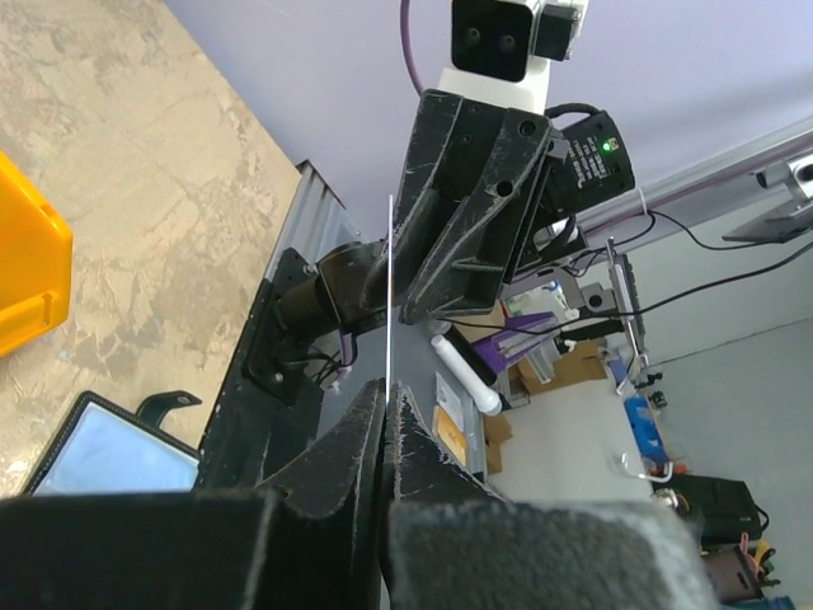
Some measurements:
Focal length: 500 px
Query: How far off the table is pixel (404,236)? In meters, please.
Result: It's 0.26 meters up.
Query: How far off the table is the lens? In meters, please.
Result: It's 0.34 meters up.
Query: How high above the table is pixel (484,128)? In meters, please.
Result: It's 0.31 meters up.
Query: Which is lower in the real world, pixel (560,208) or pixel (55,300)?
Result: Pixel (55,300) is lower.
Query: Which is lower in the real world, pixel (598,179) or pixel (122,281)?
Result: Pixel (122,281) is lower.
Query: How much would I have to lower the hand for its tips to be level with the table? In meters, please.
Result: The tips are 0.27 meters up.
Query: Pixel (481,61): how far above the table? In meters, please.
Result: Its height is 0.32 meters.
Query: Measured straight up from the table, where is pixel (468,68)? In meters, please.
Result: It's 0.31 meters up.
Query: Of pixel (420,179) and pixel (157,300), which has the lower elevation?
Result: It's pixel (157,300).
